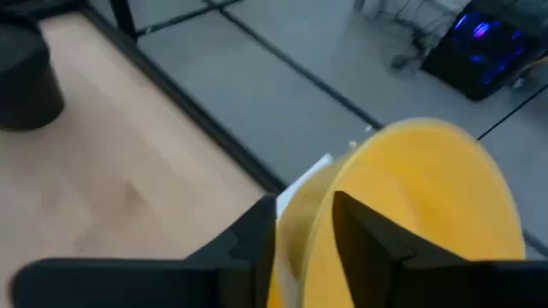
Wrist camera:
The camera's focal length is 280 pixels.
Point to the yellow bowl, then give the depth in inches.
(428, 197), 5.8 inches
